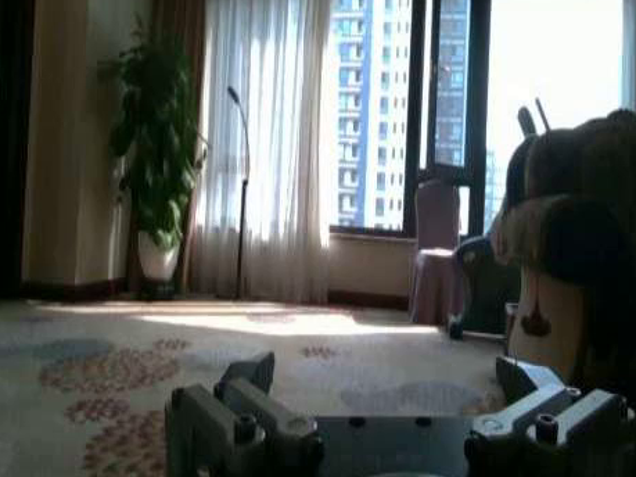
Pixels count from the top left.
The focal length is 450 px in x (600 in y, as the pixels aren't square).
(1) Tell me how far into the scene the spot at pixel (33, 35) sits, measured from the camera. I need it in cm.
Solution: Depth: 344.3 centimetres.
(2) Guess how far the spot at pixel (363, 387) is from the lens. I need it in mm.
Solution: It's about 1992 millimetres away.
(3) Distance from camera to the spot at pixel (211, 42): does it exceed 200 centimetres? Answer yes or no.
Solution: Yes.
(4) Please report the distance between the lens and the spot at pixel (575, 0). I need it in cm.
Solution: Estimated at 373.1 centimetres.
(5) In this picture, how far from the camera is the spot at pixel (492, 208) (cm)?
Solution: About 382.6 centimetres from the camera.
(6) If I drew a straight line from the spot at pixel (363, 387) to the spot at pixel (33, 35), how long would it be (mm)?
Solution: It's about 3158 millimetres.
